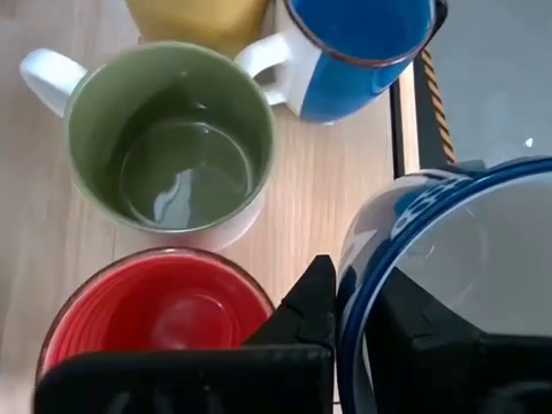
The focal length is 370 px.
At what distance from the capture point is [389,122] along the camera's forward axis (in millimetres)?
326

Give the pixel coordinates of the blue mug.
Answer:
(361, 52)

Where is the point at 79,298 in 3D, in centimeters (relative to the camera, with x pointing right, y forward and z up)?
(-7.5, 15.0, -3.5)

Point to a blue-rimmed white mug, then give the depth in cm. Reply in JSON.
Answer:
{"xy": [511, 253], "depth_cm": 11.8}

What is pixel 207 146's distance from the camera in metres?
0.274

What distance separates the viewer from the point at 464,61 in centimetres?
152.3

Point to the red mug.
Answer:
[160, 316]

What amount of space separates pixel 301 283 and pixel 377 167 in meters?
0.252

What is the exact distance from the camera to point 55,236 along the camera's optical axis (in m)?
0.288

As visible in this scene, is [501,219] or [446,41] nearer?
[501,219]

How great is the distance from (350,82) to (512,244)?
13.5 cm

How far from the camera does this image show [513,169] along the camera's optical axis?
0.074 meters

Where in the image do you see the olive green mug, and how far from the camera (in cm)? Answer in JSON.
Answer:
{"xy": [171, 145], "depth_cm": 27.0}

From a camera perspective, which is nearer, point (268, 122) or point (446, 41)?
point (268, 122)

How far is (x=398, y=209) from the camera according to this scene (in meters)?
0.089

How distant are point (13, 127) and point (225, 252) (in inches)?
7.43

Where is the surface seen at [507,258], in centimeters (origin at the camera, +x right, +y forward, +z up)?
(7.9, 11.9, -1.7)

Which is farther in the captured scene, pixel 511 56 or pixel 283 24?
pixel 511 56

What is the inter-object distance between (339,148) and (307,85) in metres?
0.096

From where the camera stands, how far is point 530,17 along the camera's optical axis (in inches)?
64.52

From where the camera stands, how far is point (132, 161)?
0.860 feet
